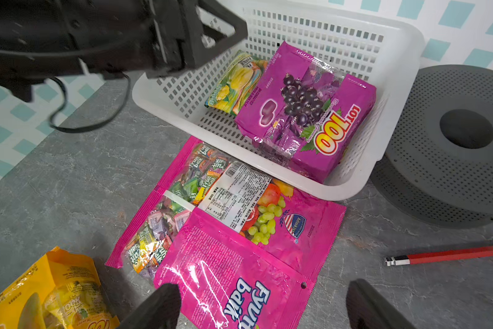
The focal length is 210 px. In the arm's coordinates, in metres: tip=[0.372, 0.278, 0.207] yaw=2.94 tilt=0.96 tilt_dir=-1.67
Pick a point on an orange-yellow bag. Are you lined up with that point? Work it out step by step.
Orange-yellow bag: pixel (34, 315)
Spot straight below the gripper: (284, 299)
Offset right in the image: about -0.293 m
Offset up in the image: about -0.020 m
Image right, in the arm's axes = (cos(yaw), sin(yaw)) = (cos(2.94), sin(2.94)) = (-0.980, 0.200)
Image up, in the arm's axes = (-sin(yaw), cos(yaw)) = (-0.200, -0.980)
Move = offset right * image right + offset up * image up = -0.293 * (-0.980, 0.200) + (-0.020) * (-0.200, -0.980) = (0.291, -0.039) m
Goal = tip + move = (0.372, 0.278) + (0.291, -0.039) = (0.663, 0.239) m
Distance to move = sqrt(0.291^2 + (-0.039)^2) = 0.294 m
Lined up (within 0.02 m)? 0.294 >= 0.02, so no
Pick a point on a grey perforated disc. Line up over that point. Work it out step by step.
Grey perforated disc: pixel (465, 135)
Spot straight below the gripper: (284, 299)
Offset right in the image: about 0.250 m
Offset up in the image: about 0.183 m
Image right, in the arm's axes = (cos(yaw), sin(yaw)) = (cos(2.94), sin(2.94)) = (-0.980, 0.200)
Image up, in the arm's axes = (-sin(yaw), cos(yaw)) = (-0.200, -0.980)
Move = offset right * image right + offset up * image up = 0.250 * (-0.980, 0.200) + 0.183 * (-0.200, -0.980) = (-0.282, -0.129) m
Goal = tip + move = (0.372, 0.278) + (-0.282, -0.129) = (0.090, 0.149) m
Distance to move = sqrt((-0.282)^2 + (-0.129)^2) = 0.310 m
Already lined up (within 0.02 m)? 0.310 >= 0.02, so no
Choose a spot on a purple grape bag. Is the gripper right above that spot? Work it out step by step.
Purple grape bag: pixel (304, 109)
Spot straight below the gripper: (284, 299)
Offset right in the image: about 0.040 m
Offset up in the image: about 0.214 m
Image right, in the arm's axes = (cos(yaw), sin(yaw)) = (cos(2.94), sin(2.94)) = (-0.980, 0.200)
Image up, in the arm's axes = (-sin(yaw), cos(yaw)) = (-0.200, -0.980)
Move = offset right * image right + offset up * image up = 0.040 * (-0.980, 0.200) + 0.214 * (-0.200, -0.980) = (-0.082, -0.202) m
Goal = tip + move = (0.372, 0.278) + (-0.082, -0.202) = (0.290, 0.076) m
Distance to move = sqrt((-0.082)^2 + (-0.202)^2) = 0.218 m
Lined up (within 0.02 m)? 0.218 >= 0.02, so no
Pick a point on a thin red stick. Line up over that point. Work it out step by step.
Thin red stick: pixel (452, 254)
Spot straight below the gripper: (284, 299)
Offset right in the image: about 0.207 m
Offset up in the image: about 0.047 m
Image right, in the arm's axes = (cos(yaw), sin(yaw)) = (cos(2.94), sin(2.94)) = (-0.980, 0.200)
Image up, in the arm's axes = (-sin(yaw), cos(yaw)) = (-0.200, -0.980)
Move = offset right * image right + offset up * image up = 0.207 * (-0.980, 0.200) + 0.047 * (-0.200, -0.980) = (-0.212, -0.005) m
Goal = tip + move = (0.372, 0.278) + (-0.212, -0.005) = (0.160, 0.273) m
Distance to move = sqrt((-0.212)^2 + (-0.005)^2) = 0.212 m
Already lined up (within 0.02 m)? 0.212 >= 0.02, so no
